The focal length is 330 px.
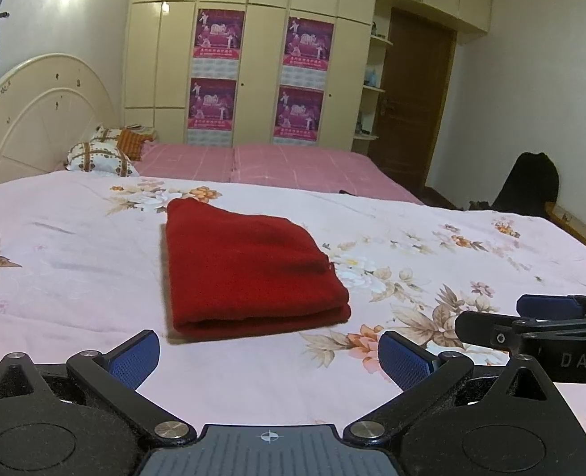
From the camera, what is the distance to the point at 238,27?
7.587ft

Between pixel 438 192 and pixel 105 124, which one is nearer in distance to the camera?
pixel 105 124

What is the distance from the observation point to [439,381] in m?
0.080

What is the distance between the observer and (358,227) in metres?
0.714

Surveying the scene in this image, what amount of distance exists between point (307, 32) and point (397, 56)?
113.1cm

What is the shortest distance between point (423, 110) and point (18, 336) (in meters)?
3.854

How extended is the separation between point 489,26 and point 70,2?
3.555m

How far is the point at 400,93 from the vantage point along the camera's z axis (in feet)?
10.570

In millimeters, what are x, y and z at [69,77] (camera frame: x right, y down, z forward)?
(-1213, -920, 1406)

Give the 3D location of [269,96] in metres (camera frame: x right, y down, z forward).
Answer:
(-0.184, -1.197, 2.656)

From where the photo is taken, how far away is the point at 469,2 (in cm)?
234.9

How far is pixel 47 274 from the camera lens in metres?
0.412

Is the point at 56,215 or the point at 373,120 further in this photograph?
the point at 373,120

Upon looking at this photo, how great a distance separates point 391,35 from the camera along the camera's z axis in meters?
2.888

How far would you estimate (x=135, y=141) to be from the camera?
6.340ft

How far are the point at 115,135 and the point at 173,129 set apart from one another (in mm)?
840

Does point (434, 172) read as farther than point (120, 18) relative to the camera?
Yes

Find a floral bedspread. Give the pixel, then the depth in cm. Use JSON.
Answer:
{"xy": [46, 266], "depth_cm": 42.7}

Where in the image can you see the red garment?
(248,271)
